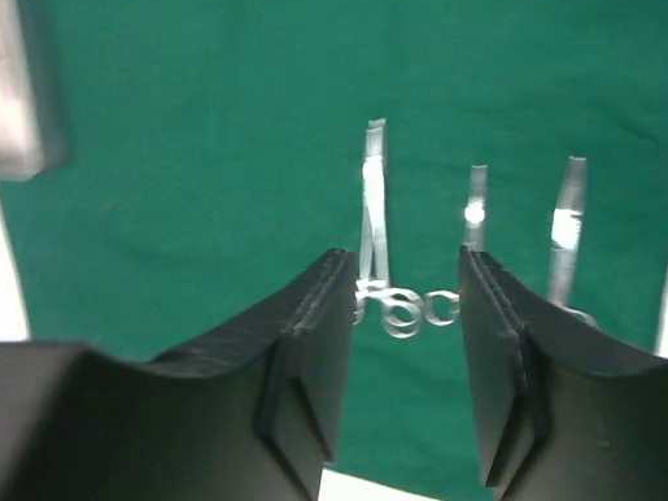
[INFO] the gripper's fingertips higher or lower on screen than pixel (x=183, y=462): higher
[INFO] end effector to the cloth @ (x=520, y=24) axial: 19cm
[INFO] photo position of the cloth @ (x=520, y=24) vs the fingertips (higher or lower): higher
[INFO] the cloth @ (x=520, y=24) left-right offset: right by 7cm
